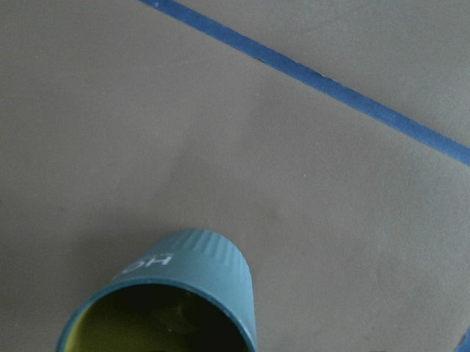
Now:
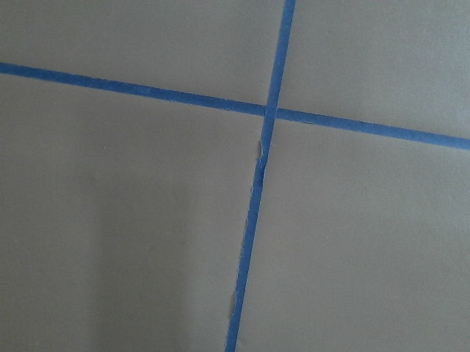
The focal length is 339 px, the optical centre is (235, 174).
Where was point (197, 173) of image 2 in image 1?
[417, 250]
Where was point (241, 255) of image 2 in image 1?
out of view
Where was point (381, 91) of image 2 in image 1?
out of view
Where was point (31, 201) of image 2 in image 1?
[176, 215]
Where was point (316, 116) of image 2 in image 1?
out of view
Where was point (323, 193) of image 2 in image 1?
out of view
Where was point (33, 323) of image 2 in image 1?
out of view
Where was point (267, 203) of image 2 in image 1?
out of view
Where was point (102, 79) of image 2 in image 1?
[332, 80]
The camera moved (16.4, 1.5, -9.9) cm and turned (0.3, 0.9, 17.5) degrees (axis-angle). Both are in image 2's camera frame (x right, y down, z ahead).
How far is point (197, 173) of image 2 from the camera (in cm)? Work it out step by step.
In image 1: (417, 250)
Lens distortion: small
Without the rotation = (417, 250) rotated by (-0.3, -0.9, -17.5) degrees = (425, 194)
Shift in x = 425 − 197 = 228 px
Pixels from centre = 425 − 235 = 190 px
Depth = (focal length × move right − pixels from centre × move ahead) / shift = (339 × 16.4 − 190 × (-9.9)) / 228 = (5559.6 − (-1881)) / 228 = 7440.6 / 228 = 32.6 cm
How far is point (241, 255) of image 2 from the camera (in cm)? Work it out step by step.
In image 1: out of view, so can't triangulate
Depth ≈ 33.3 cm
